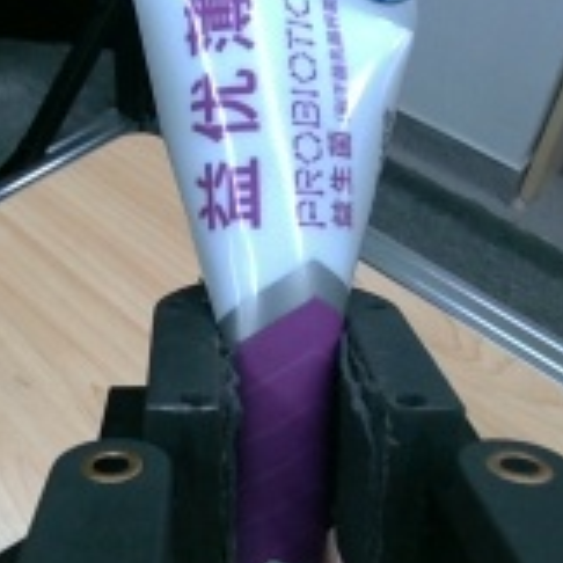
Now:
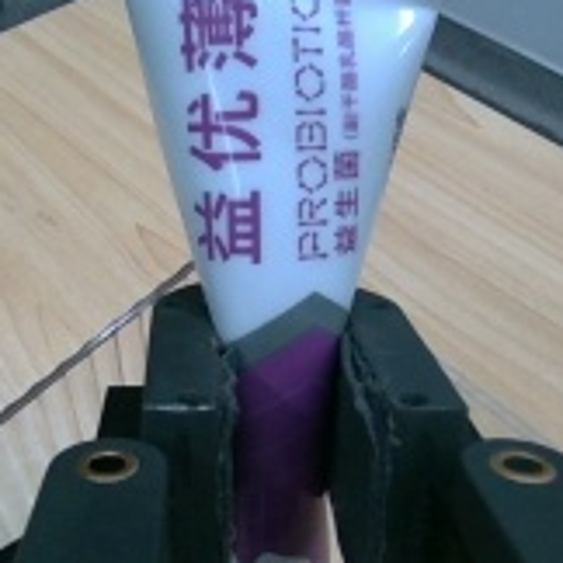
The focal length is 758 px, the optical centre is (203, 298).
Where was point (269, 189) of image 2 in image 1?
moved
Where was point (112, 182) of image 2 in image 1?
[73, 347]
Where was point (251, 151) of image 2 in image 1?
moved
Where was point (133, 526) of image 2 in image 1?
on the gripper
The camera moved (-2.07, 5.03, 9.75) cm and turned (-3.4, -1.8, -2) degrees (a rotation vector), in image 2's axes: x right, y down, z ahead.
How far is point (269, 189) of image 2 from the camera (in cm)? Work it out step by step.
Same point in image 1: it moved, so can't triangulate
Depth by eye ≈ 8.5 cm
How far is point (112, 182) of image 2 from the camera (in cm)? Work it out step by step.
Same point in image 1: (73, 347)
Lens distortion: small
With the camera's turn undone = (73, 347) rotated by (3.4, 1.8, 2) degrees = (97, 298)
Shift in y = 298 − 182 = 116 px
Pixels from centre = 298 − 298 = 0 px
Depth = (focal length × move down − pixels from centre × move ahead) ÷ shift = (758 × 5.03 − 0 × 9.75) ÷ 116 = (3812.74 − 0) ÷ 116 = 3812.74 ÷ 116 = 32.9 cm
